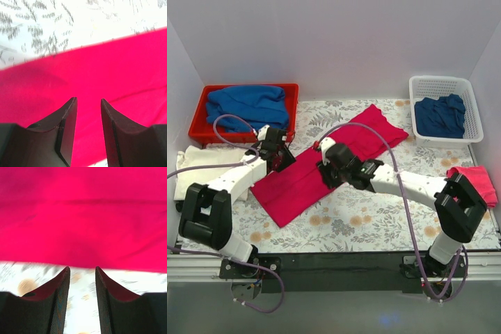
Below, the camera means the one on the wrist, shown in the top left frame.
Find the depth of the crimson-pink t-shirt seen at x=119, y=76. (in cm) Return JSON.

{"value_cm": 23.0}

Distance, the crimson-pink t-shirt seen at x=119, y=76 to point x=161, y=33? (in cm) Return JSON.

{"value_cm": 10.9}

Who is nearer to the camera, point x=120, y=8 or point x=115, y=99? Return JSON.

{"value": "point x=120, y=8"}

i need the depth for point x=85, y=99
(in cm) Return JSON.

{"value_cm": 22.2}

